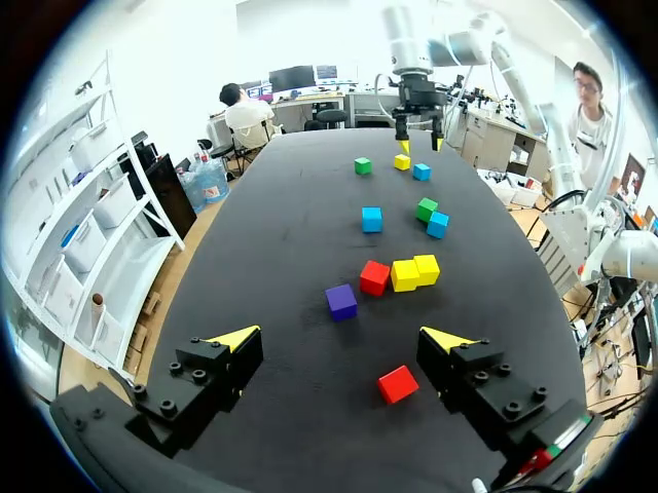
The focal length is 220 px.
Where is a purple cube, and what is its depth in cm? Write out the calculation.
Location: (341, 298)
Edges: (338, 287), (346, 318)
Size in pixels = sqrt((346 - 338)^2 + (318 - 287)^2) = 32 px
Actual size ≈ 3.9 cm
Distance from the camera = focal length * actual size / size in pixels = 220 * 3.9 / 32 = 26.8 cm
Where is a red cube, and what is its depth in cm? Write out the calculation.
Location: (375, 272)
Edges: (368, 293), (379, 263)
Size in pixels = sqrt((379 - 368)^2 + (293 - 263)^2) = 32 px
Actual size ≈ 4.1 cm
Distance from the camera = focal length * actual size / size in pixels = 220 * 4.1 / 32 = 28.2 cm
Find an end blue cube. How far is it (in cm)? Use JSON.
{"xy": [422, 169], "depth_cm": 45.8}
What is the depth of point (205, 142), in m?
1.727
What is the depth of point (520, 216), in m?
1.549
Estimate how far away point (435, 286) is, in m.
0.283
